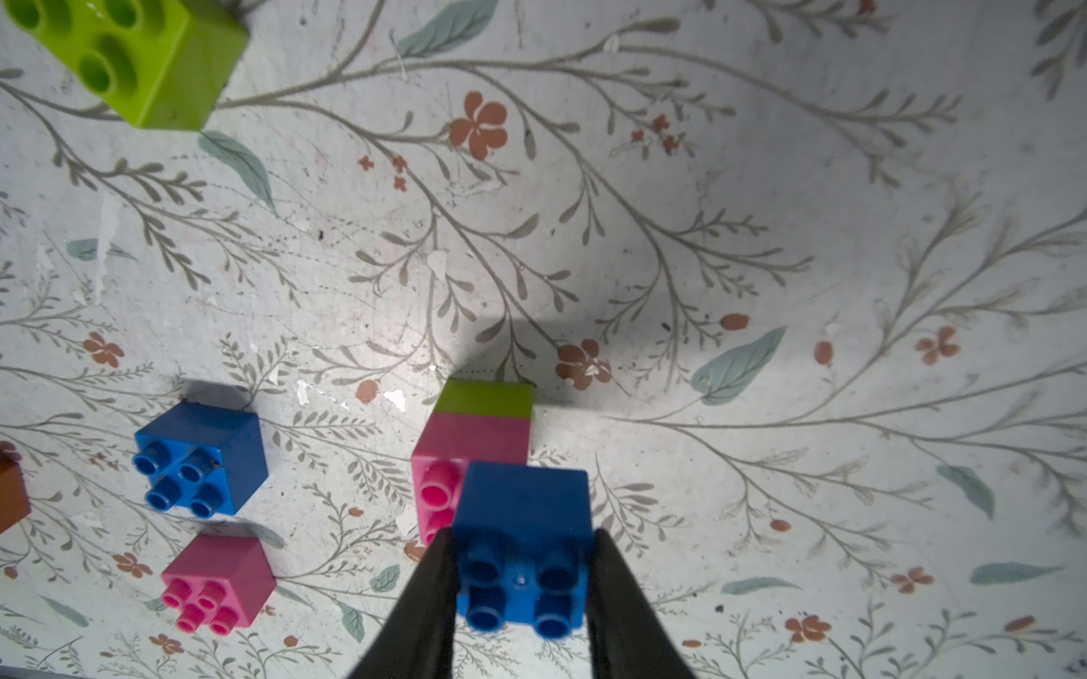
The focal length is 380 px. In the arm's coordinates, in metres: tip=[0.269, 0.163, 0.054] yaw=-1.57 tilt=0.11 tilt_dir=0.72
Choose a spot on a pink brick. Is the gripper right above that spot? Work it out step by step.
Pink brick: pixel (465, 454)
Spot straight below the gripper: (530, 549)
Gap right in the picture ≈ -0.020 m
Gap up in the picture ≈ 0.012 m
Picture right, in the arm's axes = (cos(yaw), sin(yaw)) = (cos(-1.57), sin(-1.57)) = (0.001, -1.000)
Picture up, in the arm's axes = (-sin(yaw), cos(yaw)) = (1.000, 0.001)
Move = gap right · picture right + gap up · picture up = -0.020 · (0.001, -1.000) + 0.012 · (1.000, 0.001) = (0.012, 0.020) m
Goal = tip + move = (0.269, 0.163) + (0.012, 0.020) = (0.281, 0.183) m
Length of the move = √(0.012² + 0.020²) = 0.023 m
Lined up (within 0.02 m)? 0.023 ≥ 0.02, so no
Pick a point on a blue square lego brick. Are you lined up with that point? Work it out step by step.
Blue square lego brick: pixel (525, 530)
Spot straight below the gripper: (530, 549)
Gap right in the picture ≈ -0.001 m
Gap up in the picture ≈ 0.014 m
Picture right, in the arm's axes = (cos(yaw), sin(yaw)) = (cos(-1.57), sin(-1.57)) = (0.001, -1.000)
Picture up, in the arm's axes = (-sin(yaw), cos(yaw)) = (1.000, 0.001)
Move = gap right · picture right + gap up · picture up = -0.001 · (0.001, -1.000) + 0.014 · (1.000, 0.001) = (0.014, 0.001) m
Goal = tip + move = (0.269, 0.163) + (0.014, 0.001) = (0.283, 0.164) m
Length of the move = √(0.014² + 0.001²) = 0.014 m
Lined up (within 0.02 m)? 0.014 < 0.02, so yes
